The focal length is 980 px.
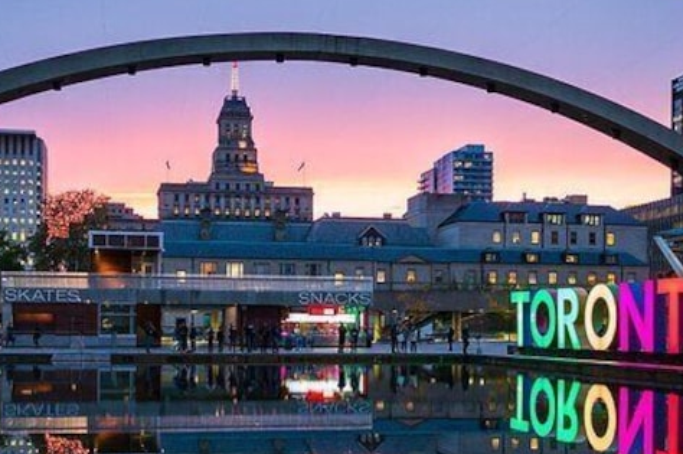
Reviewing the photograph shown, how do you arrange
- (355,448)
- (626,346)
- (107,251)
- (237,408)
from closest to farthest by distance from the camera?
1. (355,448)
2. (237,408)
3. (626,346)
4. (107,251)

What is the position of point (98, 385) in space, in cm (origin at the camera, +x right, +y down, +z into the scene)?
(-773, 506, 3134)

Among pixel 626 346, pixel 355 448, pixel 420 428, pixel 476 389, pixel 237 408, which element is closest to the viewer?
pixel 355 448

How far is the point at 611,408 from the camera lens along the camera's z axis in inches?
884

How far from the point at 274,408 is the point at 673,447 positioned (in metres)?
10.1

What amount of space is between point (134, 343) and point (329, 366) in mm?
15942

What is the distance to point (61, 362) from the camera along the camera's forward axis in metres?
45.7

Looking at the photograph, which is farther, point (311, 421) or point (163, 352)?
point (163, 352)

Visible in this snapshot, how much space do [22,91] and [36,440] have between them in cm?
970

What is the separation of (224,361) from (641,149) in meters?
25.3

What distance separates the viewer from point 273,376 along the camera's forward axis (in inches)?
1407

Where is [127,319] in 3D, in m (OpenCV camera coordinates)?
(-12.35, 5.35, 56.95)

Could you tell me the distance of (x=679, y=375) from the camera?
29492 millimetres

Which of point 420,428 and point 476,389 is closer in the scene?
point 420,428

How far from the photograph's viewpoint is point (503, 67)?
80.2ft

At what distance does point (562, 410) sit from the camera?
22.2m

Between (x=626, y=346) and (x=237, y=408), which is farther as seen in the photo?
(x=626, y=346)

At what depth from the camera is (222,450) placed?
1540 cm

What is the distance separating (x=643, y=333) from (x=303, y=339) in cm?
2641

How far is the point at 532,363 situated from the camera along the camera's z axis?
40135 mm

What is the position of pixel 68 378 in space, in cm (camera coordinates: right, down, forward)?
(-969, 538, 3495)

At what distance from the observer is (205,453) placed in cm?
1507

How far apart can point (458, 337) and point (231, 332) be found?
977 inches
